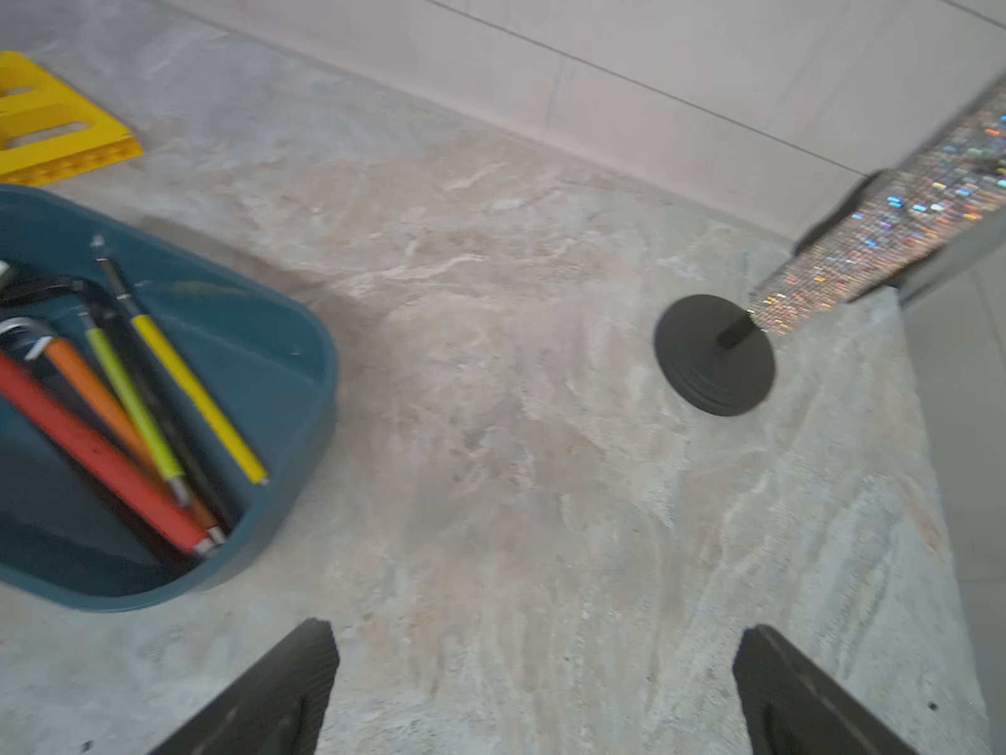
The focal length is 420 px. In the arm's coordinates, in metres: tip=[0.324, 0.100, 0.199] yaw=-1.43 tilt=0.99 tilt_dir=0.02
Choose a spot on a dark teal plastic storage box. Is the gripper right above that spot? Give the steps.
Dark teal plastic storage box: at (34, 530)
Going straight down, the gripper lands at: (478, 648)
Offset right in the picture: about -0.253 m
Offset up in the picture: about 0.051 m
Picture right, in the arm's axes = (cos(yaw), sin(yaw)) = (cos(-1.43), sin(-1.43)) = (0.140, -0.990)
Picture up, in the arm's axes = (-sin(yaw), cos(yaw)) = (0.990, 0.140)
Move = offset right * picture right + offset up * picture up = -0.253 * (0.140, -0.990) + 0.051 * (0.990, 0.140) = (0.015, 0.258) m
New position = tip + move = (0.324, 0.100) + (0.015, 0.258) = (0.339, 0.358) m
Distance to move = sqrt(0.015^2 + 0.258^2) = 0.258 m
Lined up (within 0.02 m)? 0.258 >= 0.02, so no
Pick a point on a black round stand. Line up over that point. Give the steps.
Black round stand: at (713, 350)
Going straight down, the gripper lands at: (478, 648)
Offset right in the picture: about 0.191 m
Offset up in the picture: about 0.219 m
Picture right, in the arm's axes = (cos(yaw), sin(yaw)) = (cos(-1.43), sin(-1.43)) = (0.140, -0.990)
Picture up, in the arm's axes = (-sin(yaw), cos(yaw)) = (0.990, 0.140)
Move = offset right * picture right + offset up * picture up = 0.191 * (0.140, -0.990) + 0.219 * (0.990, 0.140) = (0.244, -0.158) m
New position = tip + move = (0.324, 0.100) + (0.244, -0.158) = (0.568, -0.058) m
Distance to move = sqrt(0.244^2 + (-0.158)^2) = 0.291 m
Lined up before the move (within 0.02 m)? 0.291 >= 0.02, so no
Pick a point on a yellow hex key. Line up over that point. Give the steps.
Yellow hex key: at (185, 379)
Going straight down, the gripper lands at: (478, 648)
Offset right in the picture: about -0.208 m
Offset up in the picture: about 0.145 m
Picture right, in the arm's axes = (cos(yaw), sin(yaw)) = (cos(-1.43), sin(-1.43)) = (0.140, -0.990)
Picture up, in the arm's axes = (-sin(yaw), cos(yaw)) = (0.990, 0.140)
Move = offset right * picture right + offset up * picture up = -0.208 * (0.140, -0.990) + 0.145 * (0.990, 0.140) = (0.114, 0.226) m
New position = tip + move = (0.324, 0.100) + (0.114, 0.226) = (0.438, 0.326) m
Distance to move = sqrt(0.114^2 + 0.226^2) = 0.253 m
Lined up before the move (within 0.02 m)? 0.253 >= 0.02, so no
